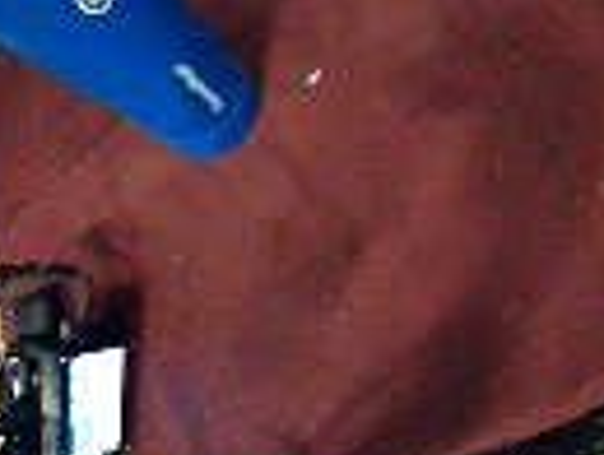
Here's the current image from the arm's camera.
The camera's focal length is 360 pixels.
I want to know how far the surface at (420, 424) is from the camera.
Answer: 25.9cm
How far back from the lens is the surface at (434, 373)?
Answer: 26.6cm
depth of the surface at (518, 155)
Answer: 28.3cm
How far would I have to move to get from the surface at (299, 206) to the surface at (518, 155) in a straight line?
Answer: 18.9cm
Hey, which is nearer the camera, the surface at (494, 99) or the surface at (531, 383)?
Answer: the surface at (531, 383)
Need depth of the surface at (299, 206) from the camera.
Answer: 31.5cm
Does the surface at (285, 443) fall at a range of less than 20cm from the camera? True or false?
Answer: false
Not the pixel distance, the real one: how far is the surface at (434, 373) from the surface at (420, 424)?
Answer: 4.2cm
